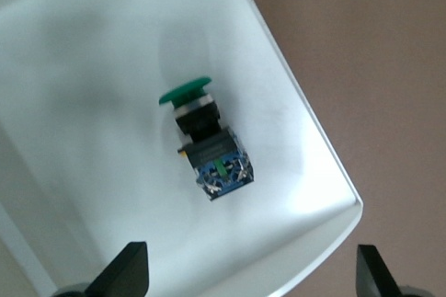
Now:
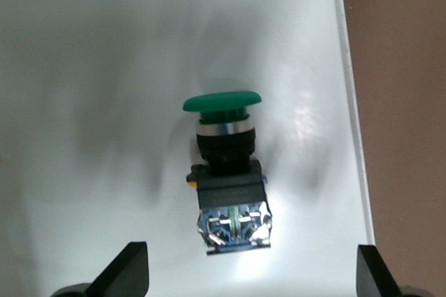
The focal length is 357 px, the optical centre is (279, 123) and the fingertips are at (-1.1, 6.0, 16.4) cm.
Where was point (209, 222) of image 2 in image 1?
[203, 177]
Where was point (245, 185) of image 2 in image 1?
[219, 141]
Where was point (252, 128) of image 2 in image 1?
[212, 100]
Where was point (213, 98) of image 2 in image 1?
[177, 88]
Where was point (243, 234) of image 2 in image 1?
[231, 178]
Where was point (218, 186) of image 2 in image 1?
[200, 148]
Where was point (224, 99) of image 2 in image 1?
[185, 86]
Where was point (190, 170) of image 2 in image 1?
[181, 147]
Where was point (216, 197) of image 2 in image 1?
[201, 157]
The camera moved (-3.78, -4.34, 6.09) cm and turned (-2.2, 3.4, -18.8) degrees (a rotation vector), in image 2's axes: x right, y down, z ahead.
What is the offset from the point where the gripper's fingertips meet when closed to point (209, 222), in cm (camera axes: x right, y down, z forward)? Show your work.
In image 1: (203, 177)
Lens distortion: small
Corrected for the turn = (203, 177) rotated by (2.2, -3.4, 18.8) degrees = (170, 133)
Shift in y = 133 - 222 = -89 px
Pixels from centre = 133 - 123 = 10 px
Depth = (focal length × move down - pixels from centre × move ahead) / shift = (357 × (-4.34) - 10 × 6.09) / (-89) = (-1549.38 - 60.9) / (-89) = -1610.28 / (-89) = 18.1 cm
Right of the camera = (x - centre x) × depth / focal length = (209 - 279) × 18.1 / 357 = -3.5 cm
Down from the camera = (y - centre y) × depth / focal length = (222 - 123) × 18.1 / 357 = 5.0 cm
Offset = (right, down, depth) - fingertips = (-3.5, 5.0, 18.1) - (-1.1, 6.0, 16.4) = (-2.4, -1.0, 1.7) cm
If I closed now, would that point be between the fingertips? no
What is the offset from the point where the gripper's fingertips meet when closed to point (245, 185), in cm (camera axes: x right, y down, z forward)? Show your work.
In image 1: (219, 141)
Lens distortion: small
Corrected for the turn = (219, 141) rotated by (2.2, -3.4, 18.8) degrees = (197, 104)
Shift in y = 104 - 185 = -81 px
Pixels from centre = 104 - 123 = -19 px
Depth = (focal length × move down - pixels from centre × move ahead) / shift = (357 × (-4.34) - (-19) × 6.09) / (-81) = (-1549.38 - (-115.71)) / (-81) = -1433.67 / (-81) = 17.7 cm
Right of the camera = (x - centre x) × depth / focal length = (245 - 279) × 17.7 / 357 = -1.7 cm
Down from the camera = (y - centre y) × depth / focal length = (185 - 123) × 17.7 / 357 = 3.1 cm
Offset = (right, down, depth) - fingertips = (-1.7, 3.1, 17.7) - (-1.1, 6.0, 16.4) = (-0.6, -2.9, 1.3) cm
If I closed now, would that point be between the fingertips? no
